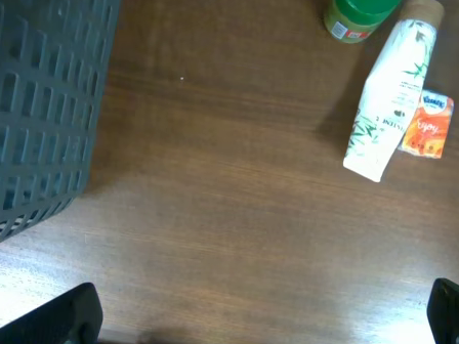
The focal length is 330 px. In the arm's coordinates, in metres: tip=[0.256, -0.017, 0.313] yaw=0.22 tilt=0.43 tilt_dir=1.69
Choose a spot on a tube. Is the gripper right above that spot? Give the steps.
Tube: pixel (397, 77)
Spot straight below the gripper: (255, 202)
Gap right in the picture ≈ 0.163 m
Gap up in the picture ≈ 0.150 m
Picture right, in the arm's axes = (cos(yaw), sin(yaw)) = (cos(0.22), sin(0.22)) = (0.976, 0.218)
Picture up, in the arm's axes = (-sin(yaw), cos(yaw)) = (-0.218, 0.976)
Move = gap right · picture right + gap up · picture up = 0.163 · (0.976, 0.218) + 0.150 · (-0.218, 0.976) = (0.126, 0.182) m
New position = tip + move = (0.256, -0.017) + (0.126, 0.182) = (0.382, 0.165) m
Distance to move = √(0.126² + 0.182²) = 0.221 m
Lined up (within 0.02 m)? 0.221 ≥ 0.02, so no
